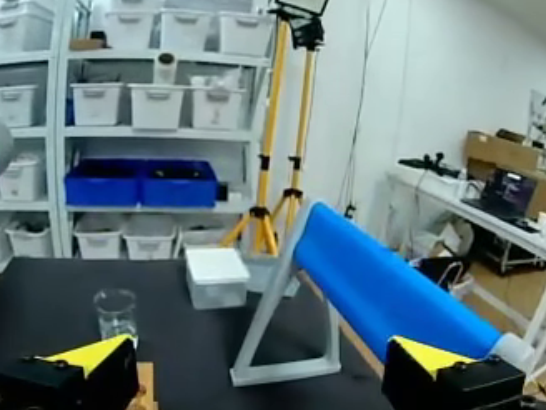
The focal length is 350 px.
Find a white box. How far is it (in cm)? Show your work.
Position in the image: (217, 274)
Edge pixels: (187, 279), (248, 279)
Apparent size = 248 − 187 = 61 px
True size ≈ 11.0 cm
Depth = focal length × true size / apparent size = 350 × 11.0 / 61 = 63.1 cm
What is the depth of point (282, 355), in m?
0.52
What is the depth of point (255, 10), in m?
2.13
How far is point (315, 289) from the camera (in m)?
0.74
